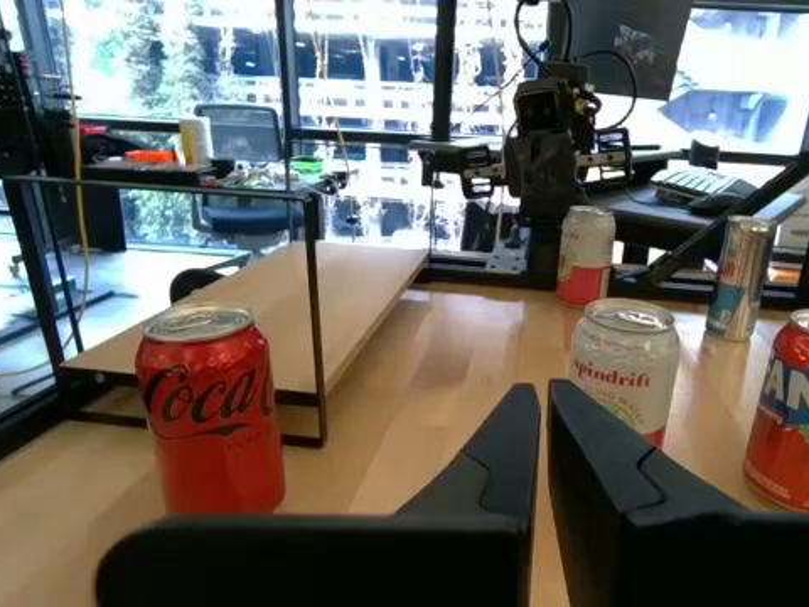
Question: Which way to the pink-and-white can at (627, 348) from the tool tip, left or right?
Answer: right

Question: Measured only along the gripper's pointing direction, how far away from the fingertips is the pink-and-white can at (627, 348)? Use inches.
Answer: about 7.5 in

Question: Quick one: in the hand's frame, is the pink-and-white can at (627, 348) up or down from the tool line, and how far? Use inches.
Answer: 2.8 in down

